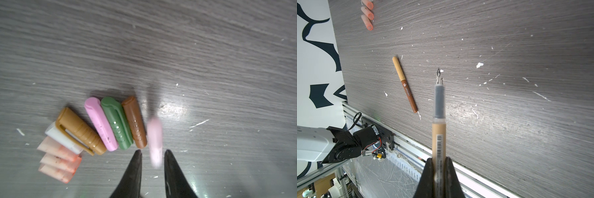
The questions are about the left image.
tool tip to the blurred pale pink cap near (155, 136), distance please
(in cm) Reply in plain English. That's about 2.6 cm.
Based on the wrist camera, what up or down move of the end effector aligns it with the brown cap near (134, 123)? (in cm) Reply in plain English. 2.0 cm up relative to the gripper axis.
Would the gripper have to move left or right to meet the brown cap near (134, 123)? Reply in plain English. The answer is left.
how far in front of the tool tip is the brown cap near (134, 123), along the approach
(in cm) Reply in plain English. That'd be 1.8 cm.
